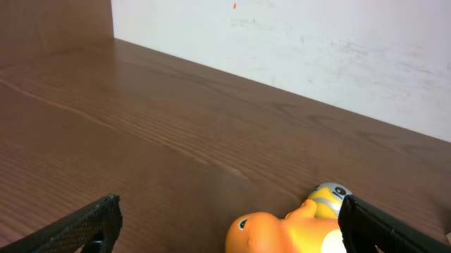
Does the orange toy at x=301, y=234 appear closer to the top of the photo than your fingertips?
No.
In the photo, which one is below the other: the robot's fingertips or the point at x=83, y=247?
The point at x=83, y=247.
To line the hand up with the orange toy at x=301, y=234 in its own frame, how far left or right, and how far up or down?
2.7 in to the right; 4.3 in down.
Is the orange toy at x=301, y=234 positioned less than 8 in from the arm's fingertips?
Yes.
